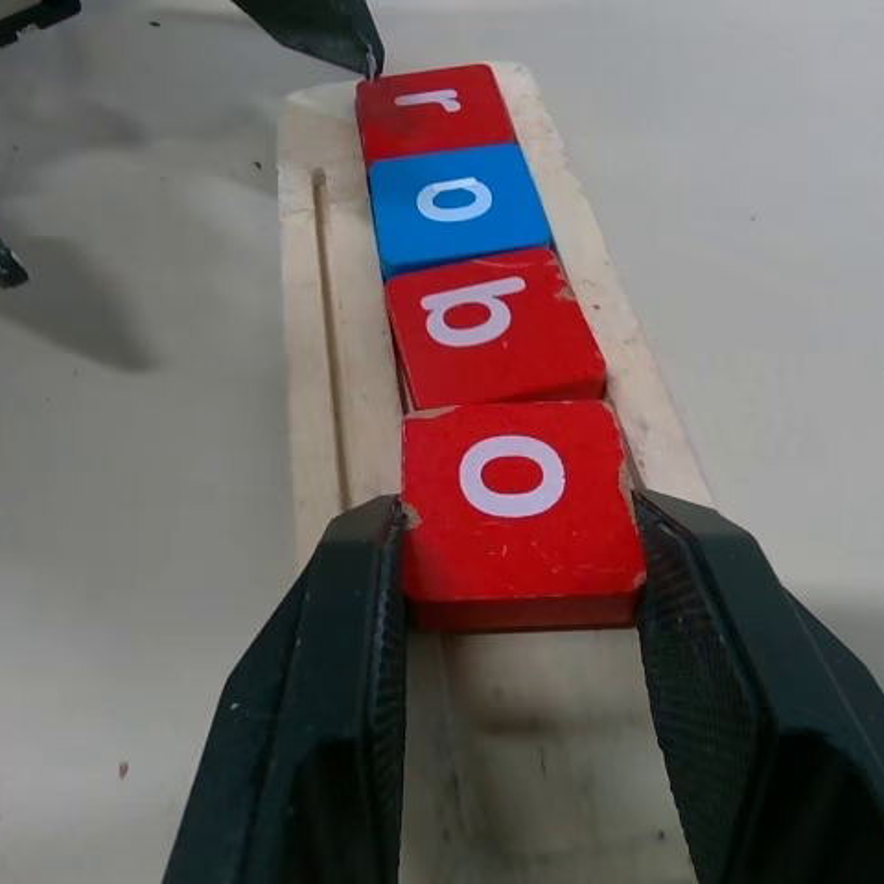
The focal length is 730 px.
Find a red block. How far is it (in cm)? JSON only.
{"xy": [522, 535], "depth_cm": 9.1}
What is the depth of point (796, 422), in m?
0.119
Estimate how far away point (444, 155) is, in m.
0.148
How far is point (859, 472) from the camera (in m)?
0.113
